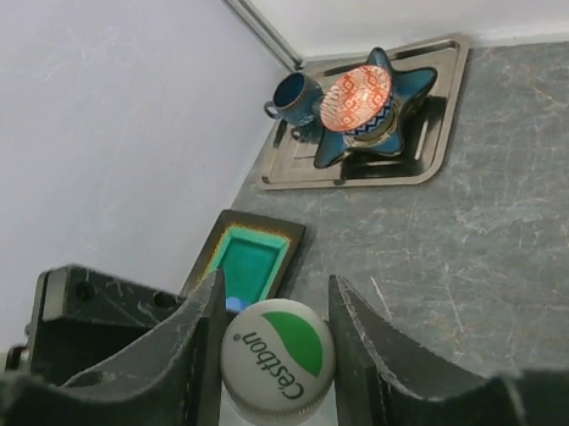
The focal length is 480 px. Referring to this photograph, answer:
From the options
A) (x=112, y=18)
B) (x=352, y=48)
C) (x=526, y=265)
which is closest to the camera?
(x=526, y=265)

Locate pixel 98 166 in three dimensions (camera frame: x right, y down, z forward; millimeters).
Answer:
(-303, -75, 778)

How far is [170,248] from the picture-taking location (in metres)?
0.893

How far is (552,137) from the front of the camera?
1.820 feet

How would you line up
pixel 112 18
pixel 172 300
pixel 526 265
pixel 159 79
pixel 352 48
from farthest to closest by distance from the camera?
pixel 352 48 > pixel 159 79 > pixel 112 18 > pixel 526 265 > pixel 172 300

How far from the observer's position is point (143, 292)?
200 millimetres

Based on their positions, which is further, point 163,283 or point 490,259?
point 163,283

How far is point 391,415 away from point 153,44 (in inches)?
33.08

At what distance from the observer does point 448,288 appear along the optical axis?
0.549 meters

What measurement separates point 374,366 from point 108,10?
80.7cm

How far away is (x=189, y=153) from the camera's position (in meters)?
0.889

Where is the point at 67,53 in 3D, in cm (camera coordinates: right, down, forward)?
(-32.7, -24.1, 72.1)

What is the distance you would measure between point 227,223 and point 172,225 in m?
0.123

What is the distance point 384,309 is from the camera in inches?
23.18

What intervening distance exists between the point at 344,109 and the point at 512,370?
42.9 centimetres

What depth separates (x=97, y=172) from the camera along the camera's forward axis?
2.554 feet

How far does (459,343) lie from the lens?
0.512 m

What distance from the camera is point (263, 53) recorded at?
96.5 centimetres

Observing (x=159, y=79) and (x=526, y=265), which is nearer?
(x=526, y=265)

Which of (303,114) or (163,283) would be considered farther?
(163,283)

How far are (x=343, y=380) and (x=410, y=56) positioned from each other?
2.429 ft

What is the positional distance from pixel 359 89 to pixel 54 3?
467 millimetres

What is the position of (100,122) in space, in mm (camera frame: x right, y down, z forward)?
(-296, -145, 769)
